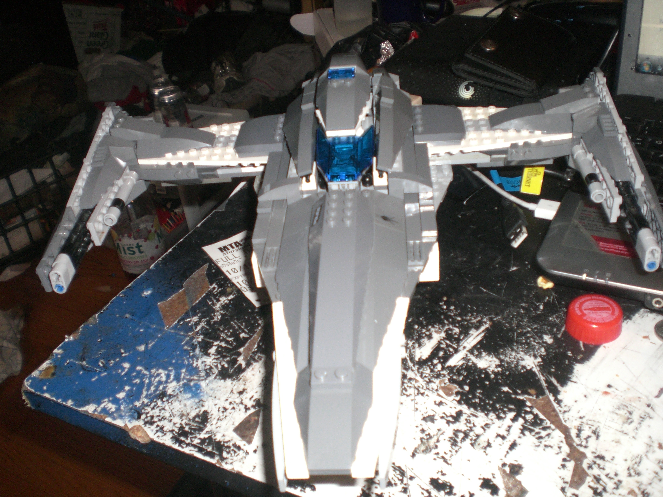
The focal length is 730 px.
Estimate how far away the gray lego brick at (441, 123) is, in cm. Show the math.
Opposite edges: (413, 124), (464, 124)
Actual size ≈ 3.2 cm
Size in the image = 464 - 413 = 51 px
Distance from the camera = focal length * actual size / size in the image = 730 * 3.2 / 51 = 45.8 cm
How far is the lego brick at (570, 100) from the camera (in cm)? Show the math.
Opposite edges: (544, 112), (596, 94)
Actual size ≈ 3.4 cm
Size in the image = sqrt((596 - 544)^2 + (112 - 94)^2) = 55 px
Distance from the camera = focal length * actual size / size in the image = 730 * 3.4 / 55 = 45.1 cm
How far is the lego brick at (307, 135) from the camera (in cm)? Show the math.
Opposite edges: (310, 103), (304, 175)
Actual size ≈ 4.4 cm
Size in the image = sqrt((310 - 304)^2 + (175 - 103)^2) = 72 px
Distance from the camera = focal length * actual size / size in the image = 730 * 4.4 / 72 = 44.6 cm
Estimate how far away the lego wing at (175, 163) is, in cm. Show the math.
Opposite edges: (37, 267), (284, 117)
Actual size ≈ 17.2 cm
Size in the image = sqrt((284 - 37)^2 + (267 - 117)^2) = 289 px
Distance from the camera = focal length * actual size / size in the image = 730 * 17.2 / 289 = 43.4 cm
